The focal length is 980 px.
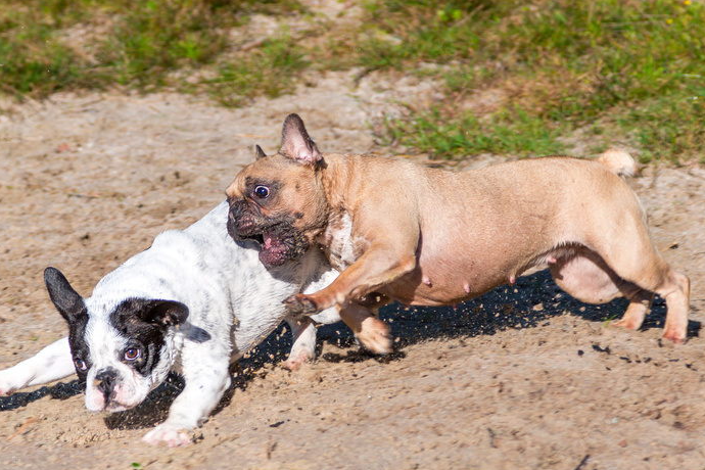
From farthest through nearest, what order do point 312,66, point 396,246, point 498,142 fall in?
1. point 312,66
2. point 498,142
3. point 396,246

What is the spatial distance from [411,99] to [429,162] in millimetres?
1085

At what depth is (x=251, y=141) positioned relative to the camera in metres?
8.42

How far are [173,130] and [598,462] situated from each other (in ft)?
18.6

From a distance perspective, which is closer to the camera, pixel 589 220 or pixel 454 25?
pixel 589 220

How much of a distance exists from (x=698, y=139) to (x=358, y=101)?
2899 mm

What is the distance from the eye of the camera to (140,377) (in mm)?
4605

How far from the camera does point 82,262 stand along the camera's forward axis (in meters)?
6.79

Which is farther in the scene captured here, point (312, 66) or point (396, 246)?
point (312, 66)

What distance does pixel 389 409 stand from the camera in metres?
4.71

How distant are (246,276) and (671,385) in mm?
2213

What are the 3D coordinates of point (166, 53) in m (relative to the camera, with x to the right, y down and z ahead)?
(-1.82, -1.77, 9.59)

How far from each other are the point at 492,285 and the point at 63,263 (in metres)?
3.17

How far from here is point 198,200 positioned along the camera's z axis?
757cm

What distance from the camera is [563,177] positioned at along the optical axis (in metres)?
5.26

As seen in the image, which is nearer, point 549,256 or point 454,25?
point 549,256

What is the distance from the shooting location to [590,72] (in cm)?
846

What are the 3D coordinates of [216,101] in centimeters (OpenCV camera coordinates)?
(-127, -124, 911)

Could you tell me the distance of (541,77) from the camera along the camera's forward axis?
8.56 metres

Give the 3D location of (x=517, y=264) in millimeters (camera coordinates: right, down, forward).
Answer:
(879, 156, 5253)

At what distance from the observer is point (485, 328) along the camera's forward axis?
5813 mm

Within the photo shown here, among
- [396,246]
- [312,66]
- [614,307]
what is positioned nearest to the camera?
[396,246]

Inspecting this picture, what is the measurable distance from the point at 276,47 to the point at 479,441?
6.09 m
